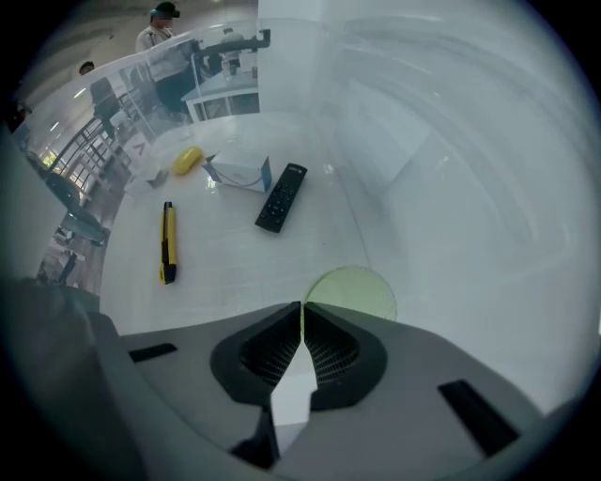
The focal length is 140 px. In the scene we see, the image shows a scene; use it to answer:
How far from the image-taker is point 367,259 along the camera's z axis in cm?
25.5

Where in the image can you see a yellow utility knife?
[166,242]

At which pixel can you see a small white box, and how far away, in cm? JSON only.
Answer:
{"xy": [239, 173], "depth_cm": 23.8}

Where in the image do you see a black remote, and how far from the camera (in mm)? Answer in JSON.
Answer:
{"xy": [282, 196], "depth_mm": 267}

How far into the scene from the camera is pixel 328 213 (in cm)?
27.8

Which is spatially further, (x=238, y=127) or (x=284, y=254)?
(x=238, y=127)

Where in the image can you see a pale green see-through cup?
[354,289]

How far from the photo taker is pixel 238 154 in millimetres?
228

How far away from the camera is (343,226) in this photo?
0.893 ft

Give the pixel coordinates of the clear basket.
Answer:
(452,216)

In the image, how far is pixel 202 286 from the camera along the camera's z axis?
208 millimetres

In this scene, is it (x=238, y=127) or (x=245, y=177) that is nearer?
(x=245, y=177)

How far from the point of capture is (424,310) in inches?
8.18

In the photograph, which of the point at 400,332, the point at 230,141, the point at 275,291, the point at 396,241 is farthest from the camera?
the point at 230,141

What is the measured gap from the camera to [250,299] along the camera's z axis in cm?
21.1

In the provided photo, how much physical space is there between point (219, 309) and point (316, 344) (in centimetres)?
19.0

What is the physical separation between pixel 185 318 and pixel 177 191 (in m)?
0.281

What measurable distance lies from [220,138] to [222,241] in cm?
32.8

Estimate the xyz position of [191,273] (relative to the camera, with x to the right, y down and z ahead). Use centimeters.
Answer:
(-20.3, 6.7, 21.2)

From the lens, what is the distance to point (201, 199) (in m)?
0.260

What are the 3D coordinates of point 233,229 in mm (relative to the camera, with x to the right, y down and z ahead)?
(-131, -13, 247)

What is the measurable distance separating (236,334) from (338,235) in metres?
0.234
